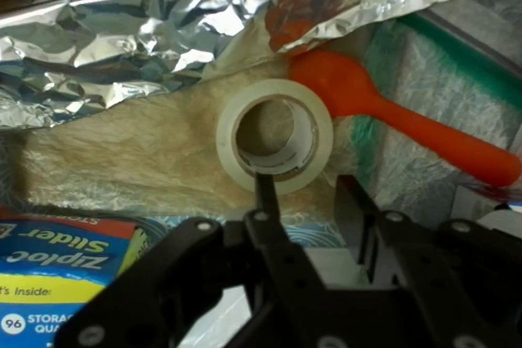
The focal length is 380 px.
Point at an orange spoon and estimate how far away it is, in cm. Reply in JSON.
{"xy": [419, 127], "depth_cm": 23.7}
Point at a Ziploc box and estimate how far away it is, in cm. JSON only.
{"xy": [16, 280], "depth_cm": 17.8}
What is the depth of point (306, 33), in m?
0.21
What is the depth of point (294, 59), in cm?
22.6
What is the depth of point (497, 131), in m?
0.24
